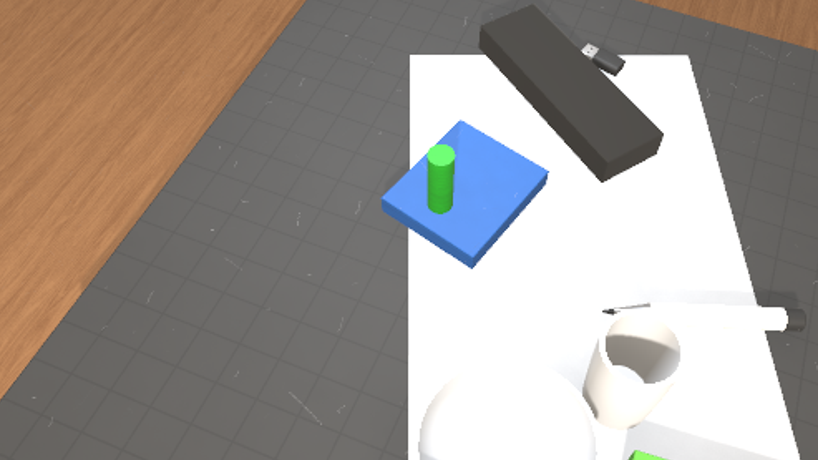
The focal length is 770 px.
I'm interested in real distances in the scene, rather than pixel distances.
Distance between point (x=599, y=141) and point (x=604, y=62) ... 9.9 centimetres
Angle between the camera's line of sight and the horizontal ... 56°
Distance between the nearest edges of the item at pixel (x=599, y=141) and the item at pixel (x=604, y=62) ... 1.3 centimetres
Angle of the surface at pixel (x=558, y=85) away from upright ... 90°
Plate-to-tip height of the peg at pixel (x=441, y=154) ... 5.2 centimetres
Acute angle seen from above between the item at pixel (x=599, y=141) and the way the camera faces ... 29°
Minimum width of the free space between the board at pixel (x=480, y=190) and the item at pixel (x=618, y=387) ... 10.2 centimetres
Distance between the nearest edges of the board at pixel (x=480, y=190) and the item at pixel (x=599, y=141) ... 3.4 centimetres
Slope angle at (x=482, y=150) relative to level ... 0°
